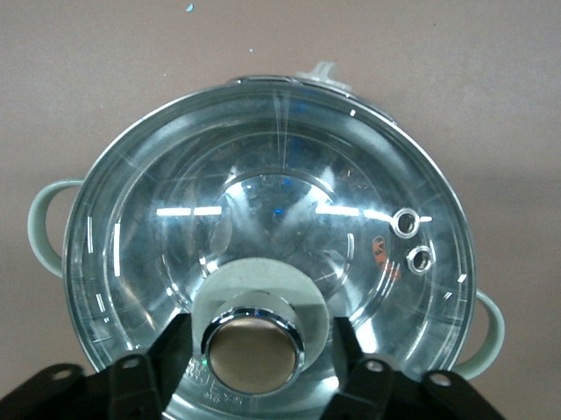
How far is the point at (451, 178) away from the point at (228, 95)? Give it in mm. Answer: 230 millimetres
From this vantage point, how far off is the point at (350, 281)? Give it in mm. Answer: 213 millimetres
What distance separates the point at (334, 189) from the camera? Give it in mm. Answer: 205 millimetres
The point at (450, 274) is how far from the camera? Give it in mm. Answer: 185 millimetres
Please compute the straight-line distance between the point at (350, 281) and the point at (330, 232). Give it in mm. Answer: 34 millimetres
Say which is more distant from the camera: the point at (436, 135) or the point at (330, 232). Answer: The point at (436, 135)
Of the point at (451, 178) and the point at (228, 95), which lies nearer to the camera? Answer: The point at (228, 95)
